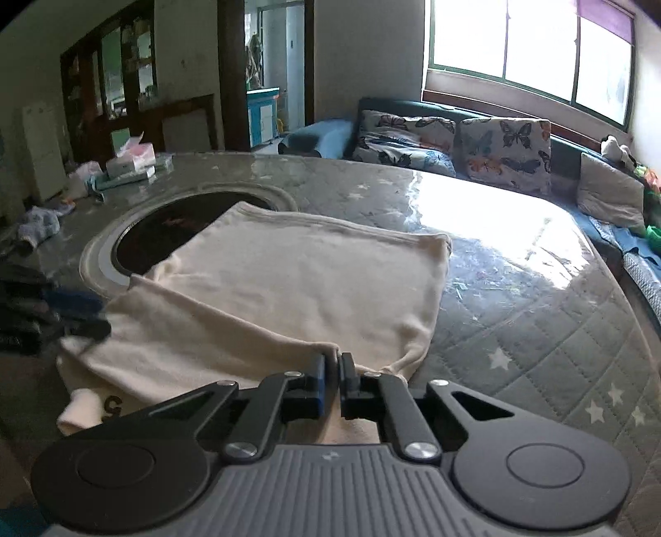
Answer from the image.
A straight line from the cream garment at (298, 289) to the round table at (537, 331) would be 22.1 cm long.
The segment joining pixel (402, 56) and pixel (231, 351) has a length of 213.0 cm.
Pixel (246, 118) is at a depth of 233.9 cm.
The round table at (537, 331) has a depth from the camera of 23.0 cm.
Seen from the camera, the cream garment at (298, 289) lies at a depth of 26.5 cm.
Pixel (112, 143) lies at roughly 245.0 cm from the camera.
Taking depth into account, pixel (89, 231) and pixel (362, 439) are 50.5 cm apart.
